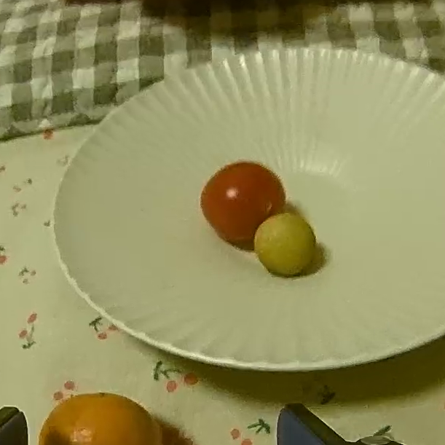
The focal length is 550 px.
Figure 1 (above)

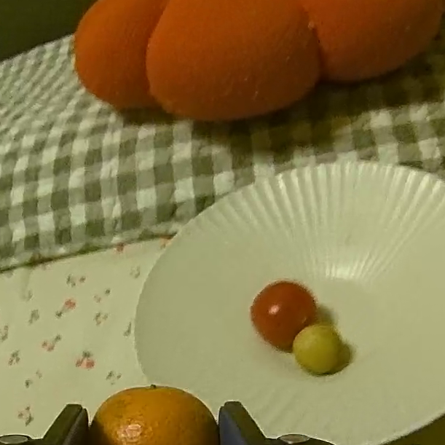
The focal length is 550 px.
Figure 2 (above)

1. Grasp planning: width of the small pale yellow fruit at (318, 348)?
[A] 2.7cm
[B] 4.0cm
A
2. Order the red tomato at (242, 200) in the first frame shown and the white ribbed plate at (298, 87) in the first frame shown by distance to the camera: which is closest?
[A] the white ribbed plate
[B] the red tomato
B
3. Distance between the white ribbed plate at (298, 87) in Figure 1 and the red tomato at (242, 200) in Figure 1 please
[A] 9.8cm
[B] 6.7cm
A
